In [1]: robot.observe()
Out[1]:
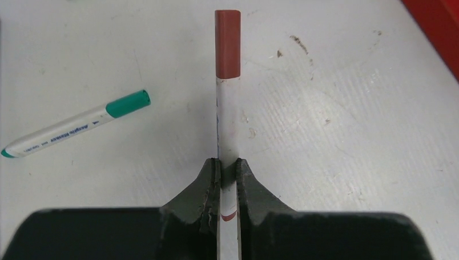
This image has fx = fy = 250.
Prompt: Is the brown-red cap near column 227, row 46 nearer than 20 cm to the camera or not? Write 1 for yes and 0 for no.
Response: 1

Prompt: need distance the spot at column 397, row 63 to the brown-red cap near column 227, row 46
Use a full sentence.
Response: The 3D distance between the spot at column 397, row 63 and the brown-red cap near column 227, row 46 comes to 13.6 cm.

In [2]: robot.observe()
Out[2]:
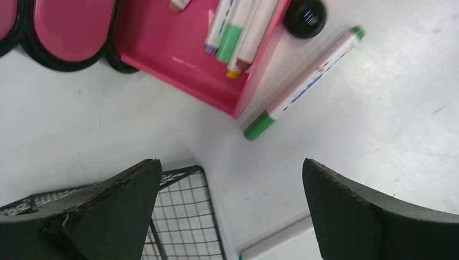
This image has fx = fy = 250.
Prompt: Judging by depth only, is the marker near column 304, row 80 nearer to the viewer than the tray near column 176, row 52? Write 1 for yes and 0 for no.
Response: 1

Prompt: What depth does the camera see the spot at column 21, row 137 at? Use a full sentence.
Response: From the look of it, the spot at column 21, row 137 is 34.3 cm from the camera.

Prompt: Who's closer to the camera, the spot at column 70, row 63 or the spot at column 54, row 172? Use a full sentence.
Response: From the camera's viewpoint, the closer of the spot at column 70, row 63 and the spot at column 54, row 172 is the spot at column 70, row 63.

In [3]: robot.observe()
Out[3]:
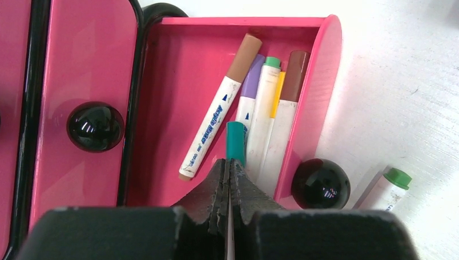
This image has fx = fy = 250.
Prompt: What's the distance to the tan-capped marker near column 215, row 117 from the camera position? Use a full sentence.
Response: In this image, the depth of the tan-capped marker near column 215, row 117 is roughly 16.6 cm.

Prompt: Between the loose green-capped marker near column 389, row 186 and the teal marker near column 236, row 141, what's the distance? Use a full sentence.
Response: The Euclidean distance from the loose green-capped marker near column 389, row 186 to the teal marker near column 236, row 141 measures 8.4 cm.

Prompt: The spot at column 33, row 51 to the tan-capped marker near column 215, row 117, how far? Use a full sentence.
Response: As the crow flies, the spot at column 33, row 51 to the tan-capped marker near column 215, row 117 is 10.5 cm.

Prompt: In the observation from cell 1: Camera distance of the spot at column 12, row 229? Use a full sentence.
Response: The spot at column 12, row 229 lies at roughly 20.5 cm from the camera.

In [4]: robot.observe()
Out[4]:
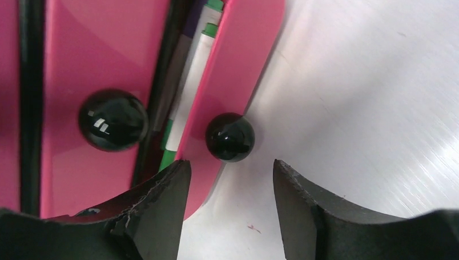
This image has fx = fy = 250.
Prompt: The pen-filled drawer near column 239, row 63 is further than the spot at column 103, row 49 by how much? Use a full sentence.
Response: Compared with the spot at column 103, row 49, the pen-filled drawer near column 239, row 63 is farther from the lens by 3.2 cm.

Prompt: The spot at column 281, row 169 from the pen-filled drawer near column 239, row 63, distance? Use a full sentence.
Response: From the spot at column 281, row 169 to the pen-filled drawer near column 239, row 63 it is 6.3 cm.

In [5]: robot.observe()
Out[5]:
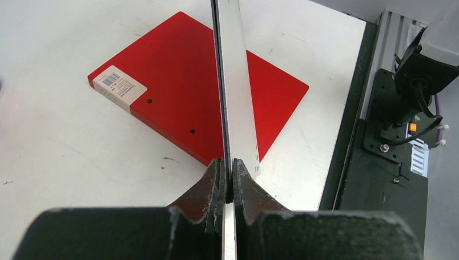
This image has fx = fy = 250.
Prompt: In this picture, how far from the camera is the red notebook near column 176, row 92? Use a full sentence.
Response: The camera sees the red notebook near column 176, row 92 at a depth of 41.3 cm.

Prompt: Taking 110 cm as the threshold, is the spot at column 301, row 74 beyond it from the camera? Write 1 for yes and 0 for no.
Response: 0

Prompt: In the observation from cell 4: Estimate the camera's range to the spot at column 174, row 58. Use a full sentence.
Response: Relative to the camera, the spot at column 174, row 58 sits at a depth of 13.4 cm.

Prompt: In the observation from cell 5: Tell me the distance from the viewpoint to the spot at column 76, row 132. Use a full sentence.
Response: In camera coordinates, the spot at column 76, row 132 has a depth of 38.4 cm.

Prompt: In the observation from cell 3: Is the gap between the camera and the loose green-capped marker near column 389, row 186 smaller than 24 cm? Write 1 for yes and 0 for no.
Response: 1

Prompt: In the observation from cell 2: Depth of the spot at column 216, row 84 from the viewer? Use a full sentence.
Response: The z-distance from the camera to the spot at column 216, row 84 is 22.1 cm.

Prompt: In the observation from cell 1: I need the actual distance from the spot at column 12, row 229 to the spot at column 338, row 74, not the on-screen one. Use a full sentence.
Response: The distance of the spot at column 12, row 229 from the spot at column 338, row 74 is about 28.8 cm.

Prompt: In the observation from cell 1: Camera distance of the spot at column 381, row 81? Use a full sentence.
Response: Looking through the camera, the spot at column 381, row 81 is about 17.5 cm away.

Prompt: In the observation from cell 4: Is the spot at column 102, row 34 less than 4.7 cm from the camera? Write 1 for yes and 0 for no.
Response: 0

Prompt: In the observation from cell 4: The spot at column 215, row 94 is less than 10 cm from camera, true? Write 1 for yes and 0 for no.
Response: 0

